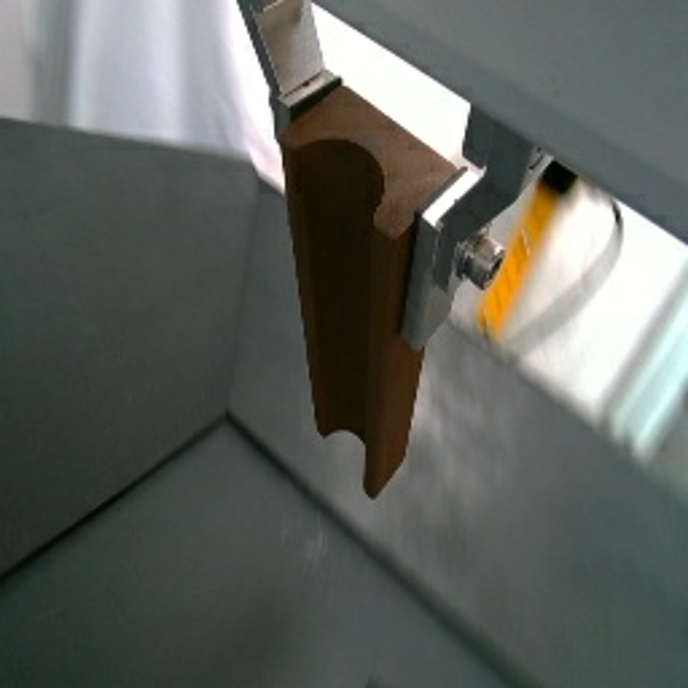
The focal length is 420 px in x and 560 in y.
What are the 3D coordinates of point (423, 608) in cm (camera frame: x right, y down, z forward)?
(7.8, 17.6, 37.4)

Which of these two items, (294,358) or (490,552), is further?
(294,358)

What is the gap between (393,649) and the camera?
332mm

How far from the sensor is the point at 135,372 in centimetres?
33.6

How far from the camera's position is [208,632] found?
0.915 ft

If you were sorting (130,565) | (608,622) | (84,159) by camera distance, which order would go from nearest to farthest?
1. (130,565)
2. (84,159)
3. (608,622)

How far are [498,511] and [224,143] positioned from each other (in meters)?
0.51

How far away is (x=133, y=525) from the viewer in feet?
1.01

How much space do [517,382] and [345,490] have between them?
0.653 feet

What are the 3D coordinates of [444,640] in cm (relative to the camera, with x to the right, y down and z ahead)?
(9.4, 19.0, 36.0)

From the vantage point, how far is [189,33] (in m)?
0.62

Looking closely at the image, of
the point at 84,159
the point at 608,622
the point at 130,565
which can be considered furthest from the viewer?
the point at 608,622

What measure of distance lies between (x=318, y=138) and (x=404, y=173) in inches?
1.12

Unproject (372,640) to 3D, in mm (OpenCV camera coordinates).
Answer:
(28, 174, 329)

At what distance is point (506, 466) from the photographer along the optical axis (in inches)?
16.16

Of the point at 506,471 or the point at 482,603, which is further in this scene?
the point at 506,471

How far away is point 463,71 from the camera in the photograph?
7.6cm

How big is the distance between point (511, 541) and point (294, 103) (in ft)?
1.21

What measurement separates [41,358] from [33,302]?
1.12 inches

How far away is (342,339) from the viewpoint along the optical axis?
7.61 inches

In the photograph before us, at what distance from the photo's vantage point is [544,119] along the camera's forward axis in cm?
6.8

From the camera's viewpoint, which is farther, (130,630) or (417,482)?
(417,482)
